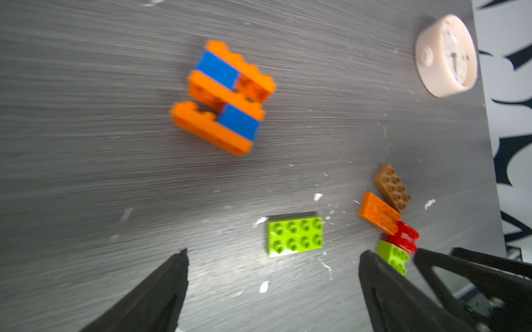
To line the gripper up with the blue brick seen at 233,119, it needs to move 2.9 cm to the left.
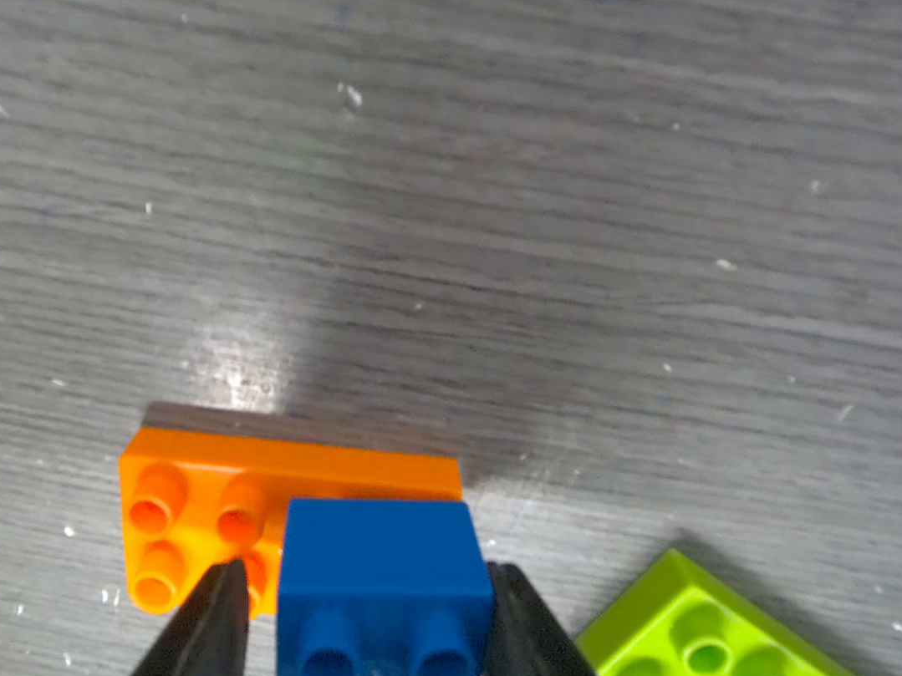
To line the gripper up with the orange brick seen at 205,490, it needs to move 3.3 cm to the left.
